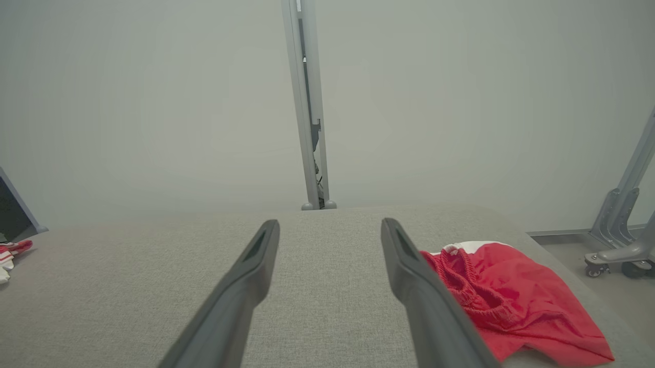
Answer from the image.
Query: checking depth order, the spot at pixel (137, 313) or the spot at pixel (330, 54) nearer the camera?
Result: the spot at pixel (137, 313)
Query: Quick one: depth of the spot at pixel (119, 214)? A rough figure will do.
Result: 83 centimeters
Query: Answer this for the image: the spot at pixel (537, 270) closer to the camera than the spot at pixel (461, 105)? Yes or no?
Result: yes
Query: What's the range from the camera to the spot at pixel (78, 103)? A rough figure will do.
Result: 67 centimeters
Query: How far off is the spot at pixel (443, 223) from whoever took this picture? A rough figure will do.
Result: 45 centimeters
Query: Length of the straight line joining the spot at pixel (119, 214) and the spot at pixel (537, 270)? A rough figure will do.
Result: 108 centimeters
